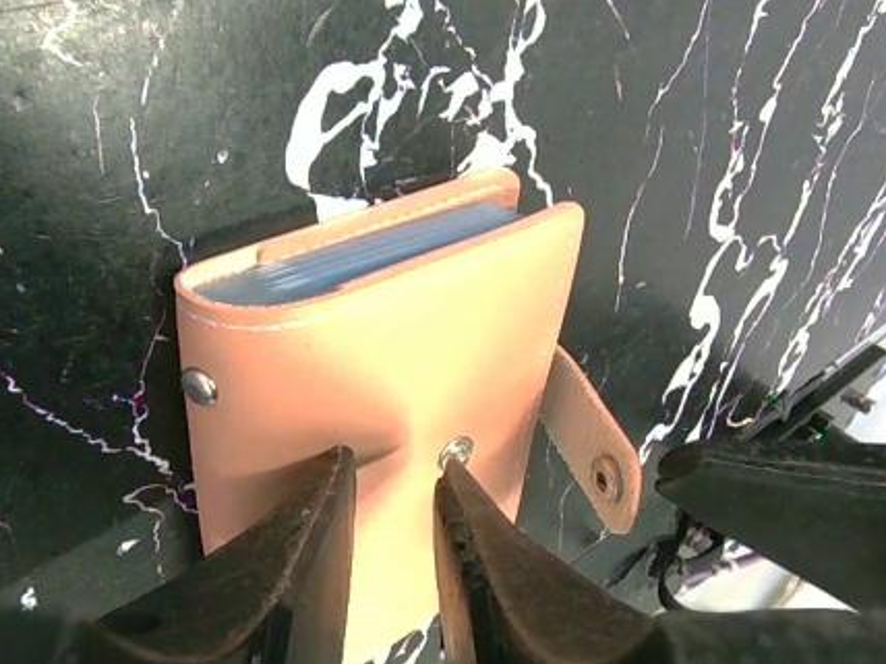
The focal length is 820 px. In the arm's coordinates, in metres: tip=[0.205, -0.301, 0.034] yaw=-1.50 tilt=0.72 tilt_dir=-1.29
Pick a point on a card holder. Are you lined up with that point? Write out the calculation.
Card holder: at (375, 352)
Spot straight below the gripper: (378, 461)
Gap right in the picture ≈ -0.001 m
Gap up in the picture ≈ 0.027 m
Picture right, in the arm's axes = (cos(yaw), sin(yaw)) = (cos(-1.50), sin(-1.50)) = (0.071, -0.997)
Picture up, in the arm's axes = (-sin(yaw), cos(yaw)) = (0.997, 0.071)
Move = gap right × picture right + gap up × picture up = -0.001 × (0.071, -0.997) + 0.027 × (0.997, 0.071) = (0.027, 0.003) m
Target = tip + move = (0.205, -0.301) + (0.027, 0.003) = (0.232, -0.298) m
Length of the move = √(0.027² + 0.003²) = 0.027 m
Lined up (within 0.02 m)? 0.027 ≥ 0.02, so no
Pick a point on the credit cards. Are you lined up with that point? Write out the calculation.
Credit cards: at (342, 261)
Spot straight below the gripper: (378, 461)
Gap right in the picture ≈ 0.000 m
Gap up in the picture ≈ 0.041 m
Picture right, in the arm's axes = (cos(yaw), sin(yaw)) = (cos(-1.50), sin(-1.50)) = (0.071, -0.997)
Picture up, in the arm's axes = (-sin(yaw), cos(yaw)) = (0.997, 0.071)
Move = gap right × picture right + gap up × picture up = 0.000 × (0.071, -0.997) + 0.041 × (0.997, 0.071) = (0.041, 0.003) m
Target = tip + move = (0.205, -0.301) + (0.041, 0.003) = (0.246, -0.298) m
Length of the move = √(0.041² + 0.003²) = 0.041 m
Lined up (within 0.02 m)? 0.041 ≥ 0.02, so no
